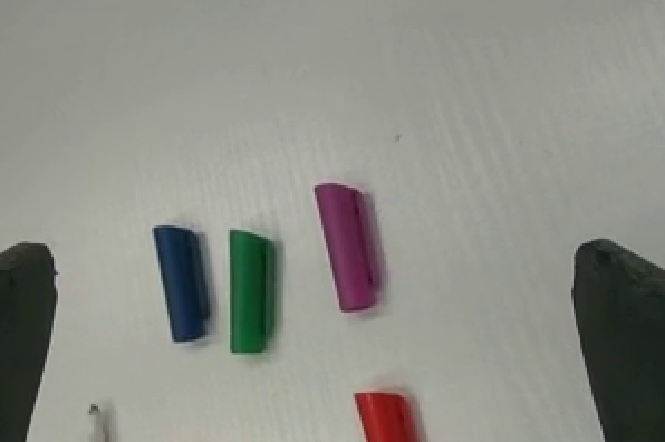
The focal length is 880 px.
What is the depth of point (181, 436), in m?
0.301
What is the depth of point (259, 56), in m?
0.319
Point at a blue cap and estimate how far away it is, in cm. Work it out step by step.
Position in the image: (177, 244)
Opposite edges: (174, 225), (194, 340)
Apparent size = √((194 − 174)² + (340 − 225)²) = 117 px
Actual size ≈ 4.1 cm
Depth = focal length × actual size / apparent size = 880 × 4.1 / 117 = 30.8 cm
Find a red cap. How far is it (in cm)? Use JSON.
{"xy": [384, 414], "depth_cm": 26.3}
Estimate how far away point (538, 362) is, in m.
0.252
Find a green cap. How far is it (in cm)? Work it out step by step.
Position in the image: (251, 251)
Opposite edges: (252, 233), (252, 351)
Apparent size = 351 − 233 = 118 px
Actual size ≈ 3.9 cm
Depth = focal length × actual size / apparent size = 880 × 3.9 / 118 = 29.1 cm
